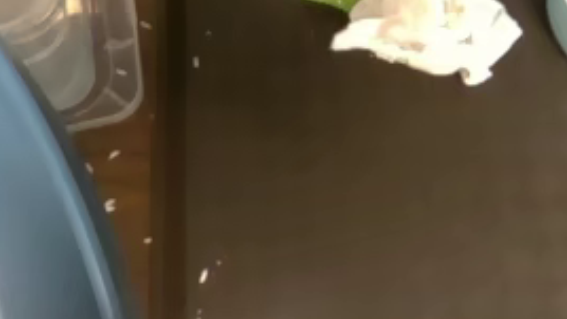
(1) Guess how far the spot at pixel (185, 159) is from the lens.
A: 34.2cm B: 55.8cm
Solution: A
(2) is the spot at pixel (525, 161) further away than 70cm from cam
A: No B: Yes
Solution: A
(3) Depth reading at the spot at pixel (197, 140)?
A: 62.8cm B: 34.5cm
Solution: B
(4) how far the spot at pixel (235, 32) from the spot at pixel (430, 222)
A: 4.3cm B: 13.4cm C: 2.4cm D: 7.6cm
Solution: B
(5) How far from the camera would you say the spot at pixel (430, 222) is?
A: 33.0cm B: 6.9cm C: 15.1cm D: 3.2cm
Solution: A
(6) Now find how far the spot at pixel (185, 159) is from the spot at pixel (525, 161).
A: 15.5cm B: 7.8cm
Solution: A
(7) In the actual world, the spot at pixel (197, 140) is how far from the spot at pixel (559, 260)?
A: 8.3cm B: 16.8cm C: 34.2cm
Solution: B
